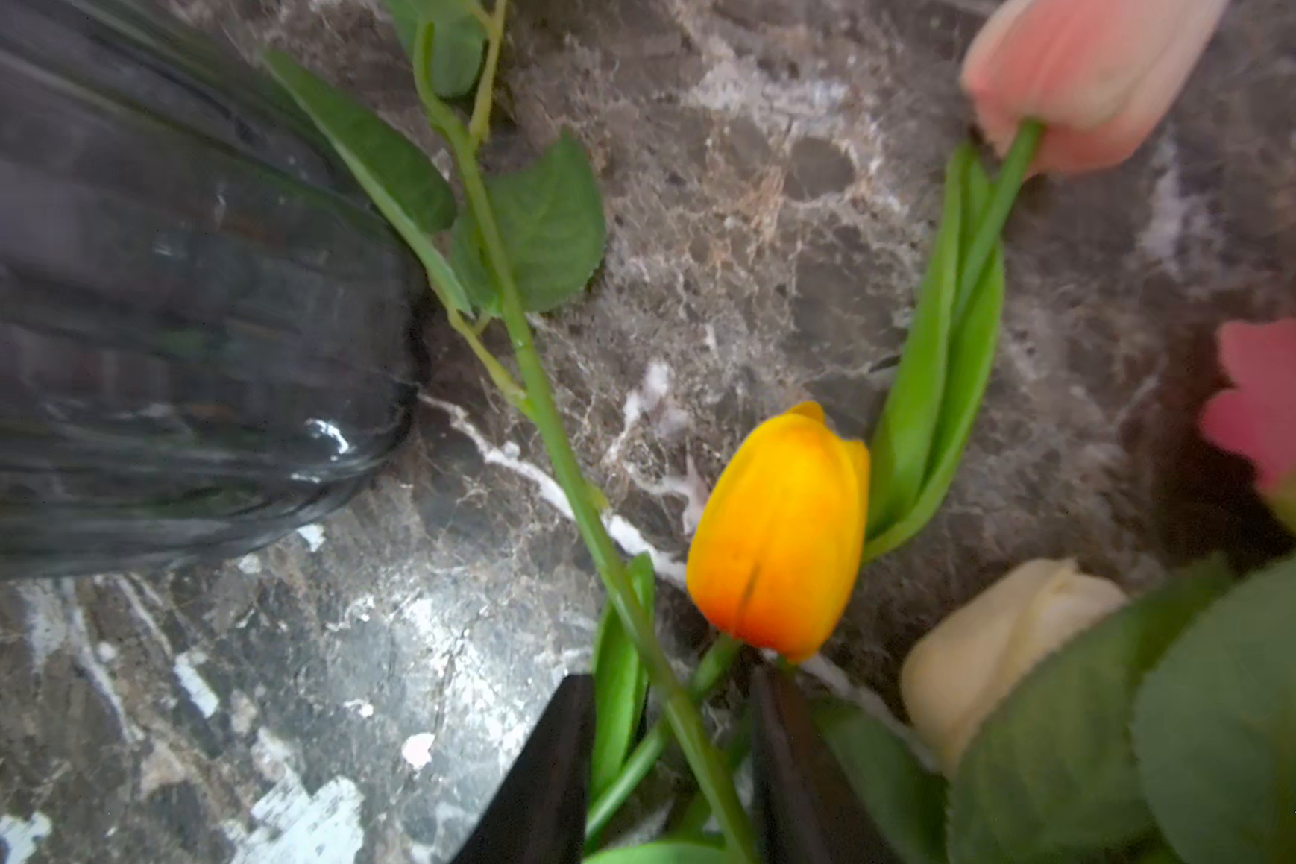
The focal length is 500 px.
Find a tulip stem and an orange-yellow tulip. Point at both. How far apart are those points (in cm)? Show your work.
Tulip stem: at (1028, 135), depth: about 10.4 cm
Orange-yellow tulip: at (775, 555), depth: about 9.2 cm
Difference in the image plane: about 9.6 cm
Depth difference = 10.4 - 9.2 = 1.2 cm
Total distance = sqrt(difference in the image plane^2 + depth difference^2) = sqrt(9.6^2 + 1.2^2) = 9.7 cm
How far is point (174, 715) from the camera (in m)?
0.14
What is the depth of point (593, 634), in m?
0.13
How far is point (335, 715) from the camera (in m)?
0.13
